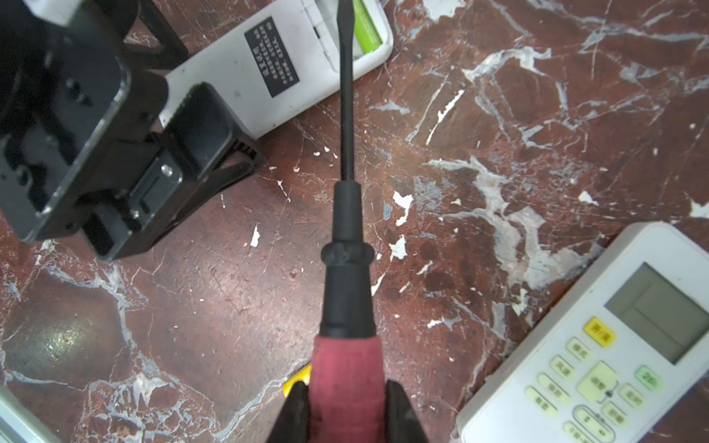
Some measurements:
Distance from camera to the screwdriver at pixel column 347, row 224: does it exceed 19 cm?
nope
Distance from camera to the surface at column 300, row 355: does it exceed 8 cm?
yep
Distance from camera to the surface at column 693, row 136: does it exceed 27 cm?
nope
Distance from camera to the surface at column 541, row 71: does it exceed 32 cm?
nope
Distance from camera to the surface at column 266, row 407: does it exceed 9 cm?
yep
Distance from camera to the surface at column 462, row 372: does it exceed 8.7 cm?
yep
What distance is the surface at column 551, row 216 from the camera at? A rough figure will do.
roughly 16 cm
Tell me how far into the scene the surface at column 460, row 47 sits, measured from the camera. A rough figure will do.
roughly 17 cm
